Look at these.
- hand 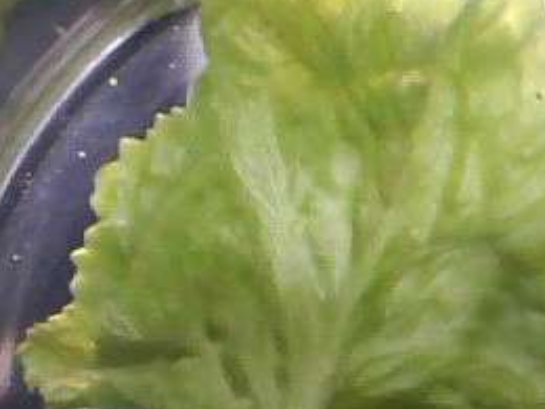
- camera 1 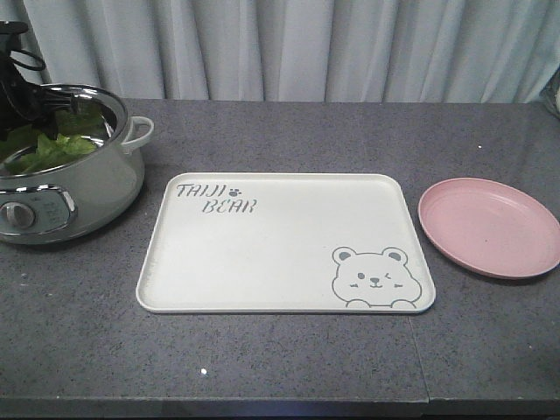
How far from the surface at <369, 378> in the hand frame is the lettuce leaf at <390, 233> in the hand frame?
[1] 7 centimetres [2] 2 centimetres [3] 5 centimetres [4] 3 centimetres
2
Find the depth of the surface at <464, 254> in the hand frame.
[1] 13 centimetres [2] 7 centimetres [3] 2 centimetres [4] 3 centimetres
1
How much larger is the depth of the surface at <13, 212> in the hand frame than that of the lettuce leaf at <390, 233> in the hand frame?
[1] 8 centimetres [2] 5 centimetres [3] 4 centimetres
1
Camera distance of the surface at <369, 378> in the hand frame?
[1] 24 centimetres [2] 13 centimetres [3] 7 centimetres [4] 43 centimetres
2
